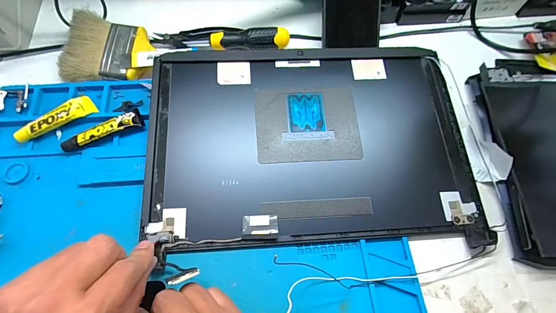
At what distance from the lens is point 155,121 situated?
0.35 metres

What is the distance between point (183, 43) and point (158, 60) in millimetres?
59

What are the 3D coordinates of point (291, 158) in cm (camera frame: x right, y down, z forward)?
(1.5, 0.3, 34.7)

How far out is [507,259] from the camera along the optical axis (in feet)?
1.05

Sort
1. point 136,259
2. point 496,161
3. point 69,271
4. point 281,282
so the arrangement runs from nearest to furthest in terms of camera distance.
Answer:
point 69,271 < point 136,259 < point 281,282 < point 496,161

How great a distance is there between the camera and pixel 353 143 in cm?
35.8

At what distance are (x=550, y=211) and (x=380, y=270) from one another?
0.67m

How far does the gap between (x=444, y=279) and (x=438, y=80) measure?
9.68 inches

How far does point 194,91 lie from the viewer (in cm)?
37.0

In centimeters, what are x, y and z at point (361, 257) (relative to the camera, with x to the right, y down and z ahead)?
(8.6, 10.4, 31.5)

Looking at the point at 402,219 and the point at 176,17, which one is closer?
the point at 402,219

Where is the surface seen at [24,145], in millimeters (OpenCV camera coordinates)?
(-287, -13, 347)

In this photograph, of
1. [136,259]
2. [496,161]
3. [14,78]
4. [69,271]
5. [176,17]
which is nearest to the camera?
[69,271]

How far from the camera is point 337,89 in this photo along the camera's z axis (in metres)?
0.39

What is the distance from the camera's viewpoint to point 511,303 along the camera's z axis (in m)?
0.30

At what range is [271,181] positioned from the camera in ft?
1.10

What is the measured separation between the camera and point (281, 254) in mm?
311

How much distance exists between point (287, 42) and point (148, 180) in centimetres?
25.5

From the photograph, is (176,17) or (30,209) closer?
(30,209)

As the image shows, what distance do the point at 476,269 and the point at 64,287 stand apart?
364mm

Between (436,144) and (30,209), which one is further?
(436,144)

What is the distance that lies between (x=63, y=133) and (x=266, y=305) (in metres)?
0.30

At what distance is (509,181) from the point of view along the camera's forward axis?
34.4cm
